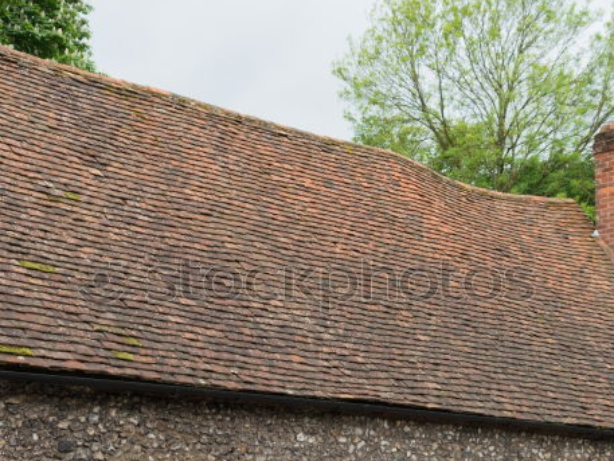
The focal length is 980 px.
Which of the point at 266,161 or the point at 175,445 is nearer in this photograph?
the point at 175,445

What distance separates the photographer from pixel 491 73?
29.1 meters

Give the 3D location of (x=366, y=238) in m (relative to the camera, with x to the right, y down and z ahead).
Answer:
(0.81, 0.12, 13.45)

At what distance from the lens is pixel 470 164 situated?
27529 millimetres

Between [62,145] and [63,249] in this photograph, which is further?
[62,145]

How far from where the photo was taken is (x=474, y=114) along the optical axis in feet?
96.4

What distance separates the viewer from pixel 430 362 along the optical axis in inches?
457

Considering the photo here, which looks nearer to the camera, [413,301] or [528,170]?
[413,301]

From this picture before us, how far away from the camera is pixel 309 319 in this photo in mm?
11093

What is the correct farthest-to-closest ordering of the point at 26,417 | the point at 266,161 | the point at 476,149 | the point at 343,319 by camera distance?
the point at 476,149 > the point at 266,161 > the point at 343,319 > the point at 26,417

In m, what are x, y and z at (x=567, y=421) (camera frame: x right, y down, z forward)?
(3.24, 2.37, 12.01)

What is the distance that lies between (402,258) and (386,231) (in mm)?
614

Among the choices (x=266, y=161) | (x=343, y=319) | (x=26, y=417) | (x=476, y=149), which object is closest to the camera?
(x=26, y=417)

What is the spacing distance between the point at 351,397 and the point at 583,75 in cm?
2146

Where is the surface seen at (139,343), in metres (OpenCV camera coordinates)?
(-1.58, 1.07, 9.15)

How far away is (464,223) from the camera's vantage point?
15.8 meters

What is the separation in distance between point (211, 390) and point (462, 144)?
19809 millimetres

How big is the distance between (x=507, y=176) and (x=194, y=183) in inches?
700

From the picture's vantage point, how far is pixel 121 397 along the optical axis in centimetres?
883

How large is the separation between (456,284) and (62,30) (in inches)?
482

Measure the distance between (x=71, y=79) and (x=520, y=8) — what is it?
19122 mm

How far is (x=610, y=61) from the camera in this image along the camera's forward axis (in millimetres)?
29437

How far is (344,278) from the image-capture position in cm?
1224
